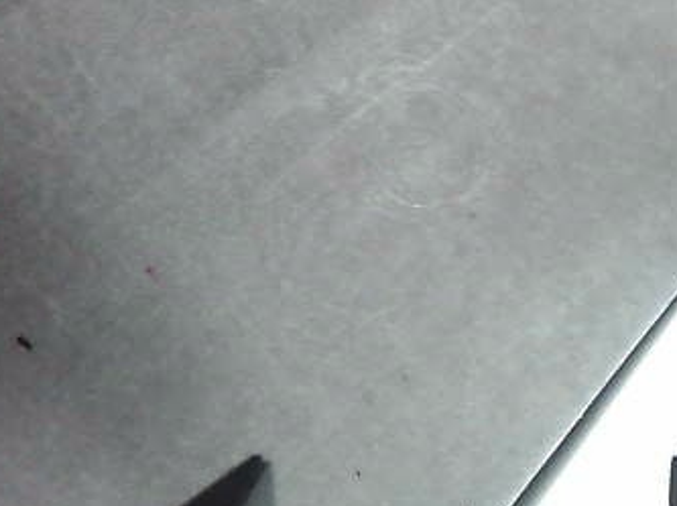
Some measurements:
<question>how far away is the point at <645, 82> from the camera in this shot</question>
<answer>0.416 m</answer>
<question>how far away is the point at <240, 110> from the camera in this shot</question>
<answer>0.347 m</answer>
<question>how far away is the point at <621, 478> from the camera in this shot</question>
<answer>0.347 m</answer>
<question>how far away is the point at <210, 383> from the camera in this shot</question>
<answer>0.312 m</answer>
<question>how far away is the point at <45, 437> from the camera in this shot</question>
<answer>0.293 m</answer>
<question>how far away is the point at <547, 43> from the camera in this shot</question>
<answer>0.404 m</answer>
